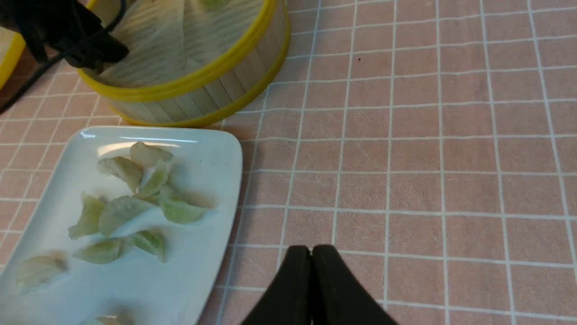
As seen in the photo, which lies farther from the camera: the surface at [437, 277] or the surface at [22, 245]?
The surface at [22, 245].
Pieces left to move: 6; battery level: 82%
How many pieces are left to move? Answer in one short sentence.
There are 6 pieces left to move.
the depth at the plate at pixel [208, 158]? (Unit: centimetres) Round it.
44 centimeters.
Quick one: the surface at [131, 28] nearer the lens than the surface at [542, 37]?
Nope.
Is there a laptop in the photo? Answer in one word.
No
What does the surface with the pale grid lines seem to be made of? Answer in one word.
Tile
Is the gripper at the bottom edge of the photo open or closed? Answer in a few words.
It looks closed.
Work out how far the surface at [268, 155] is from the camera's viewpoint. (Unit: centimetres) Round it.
43 centimeters.
